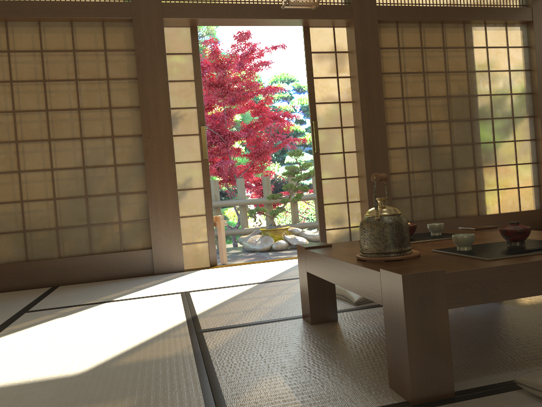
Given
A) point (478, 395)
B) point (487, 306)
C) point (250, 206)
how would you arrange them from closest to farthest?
point (478, 395)
point (487, 306)
point (250, 206)

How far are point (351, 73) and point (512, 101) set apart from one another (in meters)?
1.82

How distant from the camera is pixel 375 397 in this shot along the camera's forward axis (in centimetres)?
132

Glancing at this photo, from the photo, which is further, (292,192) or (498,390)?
(292,192)

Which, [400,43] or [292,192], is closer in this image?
[400,43]

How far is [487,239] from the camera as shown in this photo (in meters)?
1.92

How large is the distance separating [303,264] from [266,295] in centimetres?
76

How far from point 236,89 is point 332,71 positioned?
268cm

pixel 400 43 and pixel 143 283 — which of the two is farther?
pixel 400 43

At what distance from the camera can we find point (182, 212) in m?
4.33

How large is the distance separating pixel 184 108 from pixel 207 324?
2582 millimetres

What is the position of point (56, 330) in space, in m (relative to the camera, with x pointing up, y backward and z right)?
(-0.64, -2.37, -1.08)

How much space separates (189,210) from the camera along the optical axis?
4.34 meters

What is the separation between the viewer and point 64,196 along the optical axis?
3994mm

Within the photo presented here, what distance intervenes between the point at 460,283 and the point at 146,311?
6.12 feet

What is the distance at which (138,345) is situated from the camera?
2.00 m

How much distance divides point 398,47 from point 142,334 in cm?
382

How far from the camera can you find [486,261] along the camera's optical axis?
1397 mm

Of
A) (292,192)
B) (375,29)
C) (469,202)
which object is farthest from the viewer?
(292,192)

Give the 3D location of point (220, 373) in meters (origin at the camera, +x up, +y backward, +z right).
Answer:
(-0.58, -1.60, -0.17)

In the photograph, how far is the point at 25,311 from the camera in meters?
2.92

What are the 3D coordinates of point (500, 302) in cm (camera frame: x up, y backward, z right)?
(-47, -221, 108)

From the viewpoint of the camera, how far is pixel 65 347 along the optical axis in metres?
2.06
